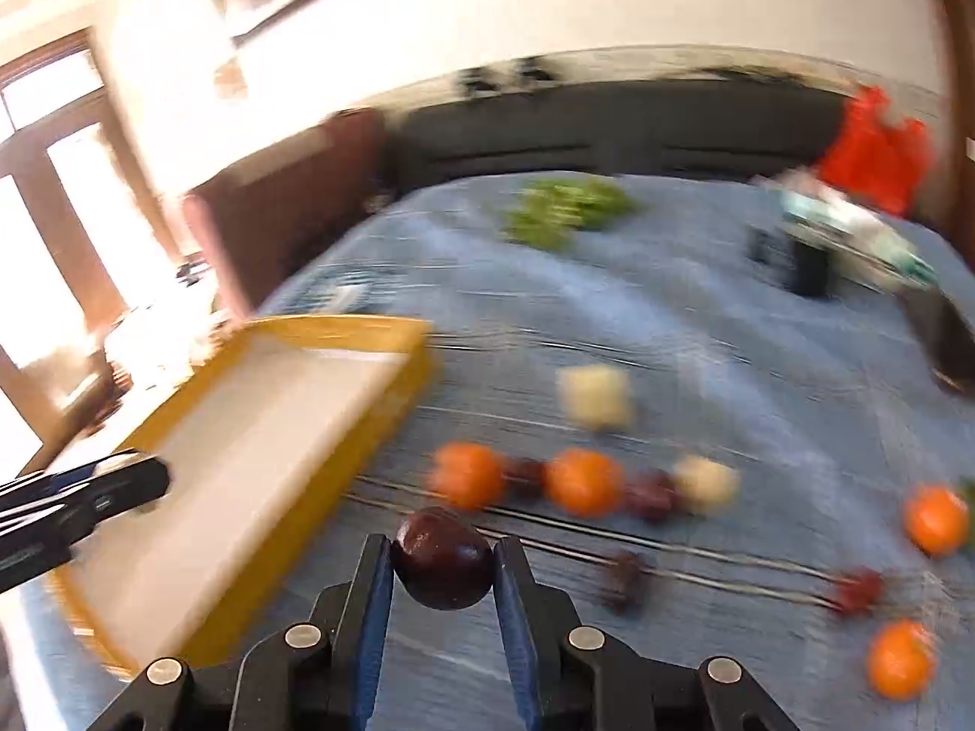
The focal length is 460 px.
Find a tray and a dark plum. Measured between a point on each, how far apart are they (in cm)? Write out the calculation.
Tray: pixel (263, 451), depth ≈ 34.0 cm
Dark plum: pixel (444, 558), depth ≈ 10.9 cm
Offset in the image plane ≈ 13.7 cm
Depth offset = 34.0 - 10.9 = 23.1 cm
Straight-line distance = √(offset in the image plane² + depth offset²) = √(13.7² + 23.1²) = 26.9 cm
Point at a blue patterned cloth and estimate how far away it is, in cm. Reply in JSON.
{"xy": [783, 390], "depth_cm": 22.6}
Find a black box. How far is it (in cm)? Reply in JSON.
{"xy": [810, 266], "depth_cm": 27.9}
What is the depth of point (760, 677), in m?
0.139
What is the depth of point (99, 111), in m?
1.978
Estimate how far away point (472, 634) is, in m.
0.199
